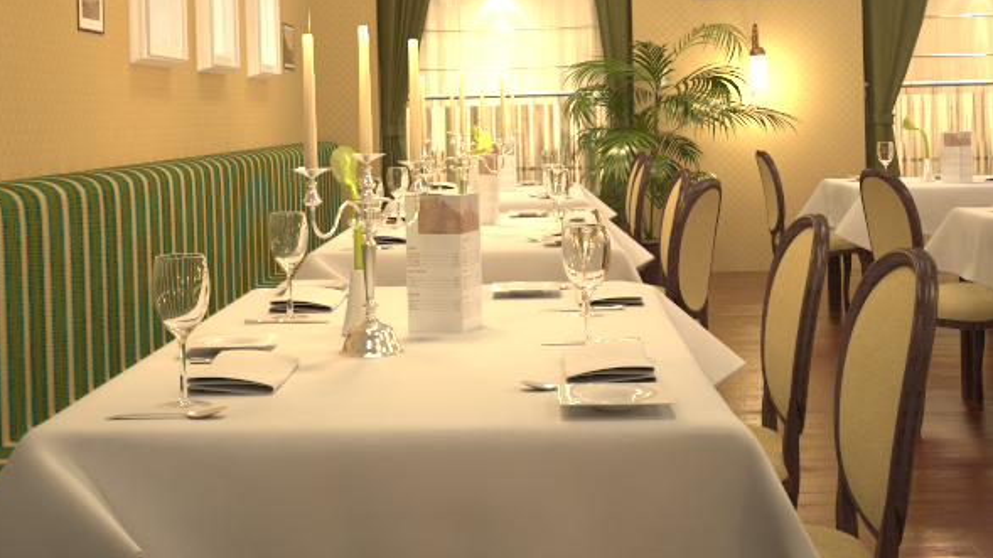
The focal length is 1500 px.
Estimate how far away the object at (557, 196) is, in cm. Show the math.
Endpoints: (548, 163), (560, 228)
Actual span ≈ 24.0 cm
Span in the image = √((560 - 548)² + (228 - 163)²) = 66 px
Depth = focal length × actual span / span in the image = 1500 × 24.0 / 66 = 545.5 cm
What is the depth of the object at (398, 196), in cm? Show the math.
Endpoints: (399, 162), (399, 225)
Actual span ≈ 25.4 cm
Span in the image = 225 - 162 = 63 px
Depth = focal length × actual span / span in the image = 1500 × 25.4 / 63 = 604.8 cm
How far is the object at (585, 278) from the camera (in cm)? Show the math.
Endpoints: (585, 221), (585, 343)
Actual span ≈ 22.0 cm
Span in the image = 343 - 221 = 122 px
Depth = focal length × actual span / span in the image = 1500 × 22.0 / 122 = 270.5 cm
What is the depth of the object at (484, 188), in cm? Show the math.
Endpoints: (484, 154), (483, 226)
Actual span ≈ 27.9 cm
Span in the image = √((484 - 483)² + (226 - 154)²) = 72 px
Depth = focal length × actual span / span in the image = 1500 × 27.9 / 72 = 581.2 cm
